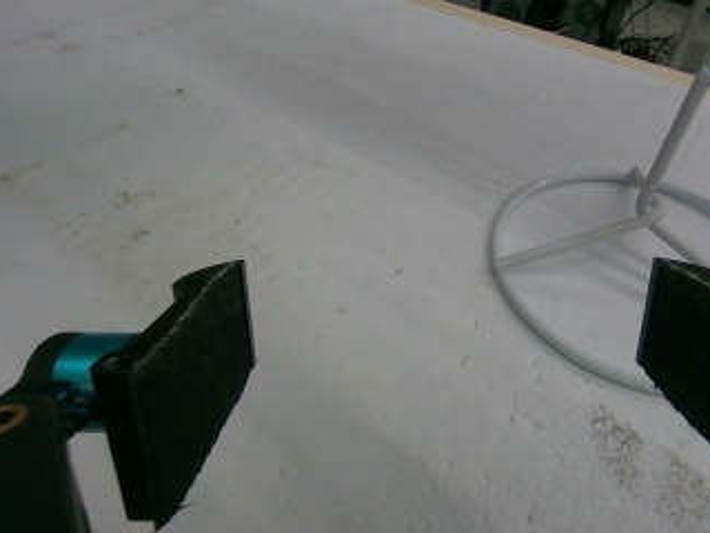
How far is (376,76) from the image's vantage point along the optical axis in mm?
347

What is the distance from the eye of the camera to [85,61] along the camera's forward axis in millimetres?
377

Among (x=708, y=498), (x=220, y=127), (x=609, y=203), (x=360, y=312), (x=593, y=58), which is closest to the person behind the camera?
(x=708, y=498)

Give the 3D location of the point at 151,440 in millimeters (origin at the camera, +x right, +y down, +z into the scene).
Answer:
(-27, 24, 67)

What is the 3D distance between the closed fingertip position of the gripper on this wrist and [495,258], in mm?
113

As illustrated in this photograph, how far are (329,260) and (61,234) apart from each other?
0.130 metres

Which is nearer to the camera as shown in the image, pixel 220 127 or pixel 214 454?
pixel 214 454

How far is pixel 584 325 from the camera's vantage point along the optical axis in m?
0.188

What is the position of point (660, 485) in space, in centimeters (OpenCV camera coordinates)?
(9.7, 6.9, 14.5)

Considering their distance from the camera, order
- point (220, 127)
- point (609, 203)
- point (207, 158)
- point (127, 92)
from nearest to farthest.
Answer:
point (609, 203), point (207, 158), point (220, 127), point (127, 92)

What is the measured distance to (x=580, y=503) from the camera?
14.3cm

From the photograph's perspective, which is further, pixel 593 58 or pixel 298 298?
pixel 593 58

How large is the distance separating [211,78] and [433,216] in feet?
0.689

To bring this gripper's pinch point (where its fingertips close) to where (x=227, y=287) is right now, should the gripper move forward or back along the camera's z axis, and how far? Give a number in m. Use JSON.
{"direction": "back", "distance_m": 0.017}

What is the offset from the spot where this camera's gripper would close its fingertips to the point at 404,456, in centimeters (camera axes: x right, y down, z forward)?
(-0.2, 5.6, 4.5)

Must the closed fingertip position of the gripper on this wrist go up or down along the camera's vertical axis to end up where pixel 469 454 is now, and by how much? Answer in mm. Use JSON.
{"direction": "down", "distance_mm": 55}

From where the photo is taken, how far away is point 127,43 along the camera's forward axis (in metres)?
0.397

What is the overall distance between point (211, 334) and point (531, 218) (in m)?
0.189

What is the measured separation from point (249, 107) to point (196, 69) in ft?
0.245

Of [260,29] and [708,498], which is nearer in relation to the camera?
[708,498]

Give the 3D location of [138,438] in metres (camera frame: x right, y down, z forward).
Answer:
(-0.028, 0.022, 0.065)

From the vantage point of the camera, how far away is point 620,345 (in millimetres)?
181

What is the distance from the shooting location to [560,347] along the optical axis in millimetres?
180

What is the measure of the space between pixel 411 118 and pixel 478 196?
0.280ft

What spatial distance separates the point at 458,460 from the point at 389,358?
4.5 cm

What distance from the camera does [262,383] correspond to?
0.586 ft

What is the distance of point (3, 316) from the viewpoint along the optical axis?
206 millimetres
